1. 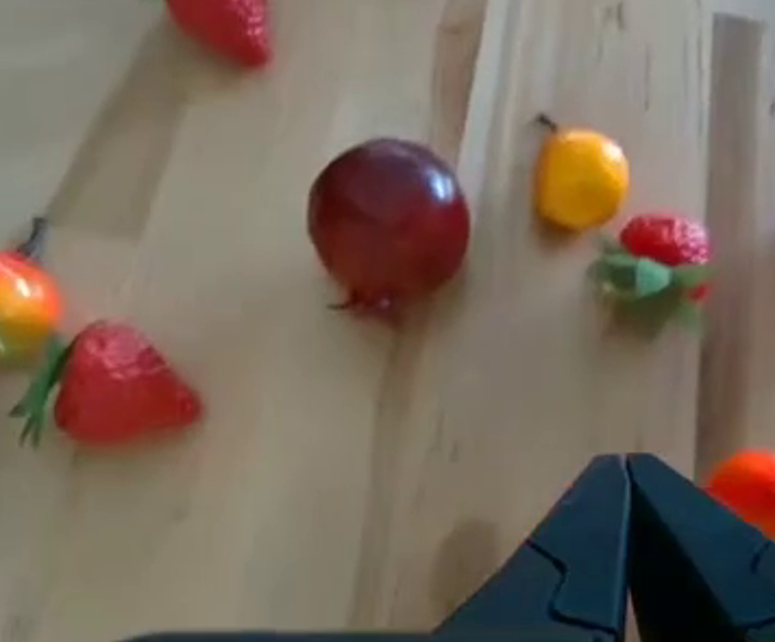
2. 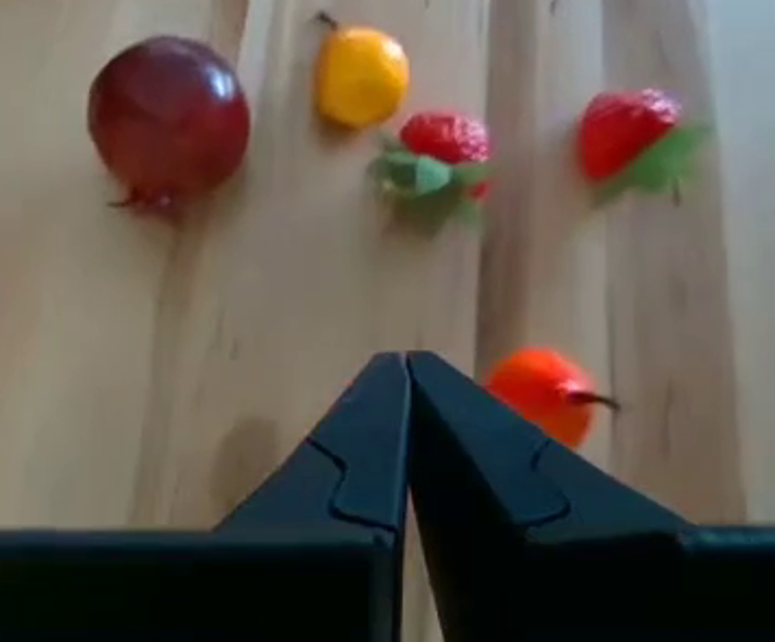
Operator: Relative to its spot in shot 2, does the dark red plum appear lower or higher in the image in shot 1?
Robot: lower
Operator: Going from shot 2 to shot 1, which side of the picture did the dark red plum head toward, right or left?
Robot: right
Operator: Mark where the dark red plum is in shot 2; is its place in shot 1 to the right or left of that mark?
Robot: right
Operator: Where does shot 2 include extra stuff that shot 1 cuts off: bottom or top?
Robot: bottom
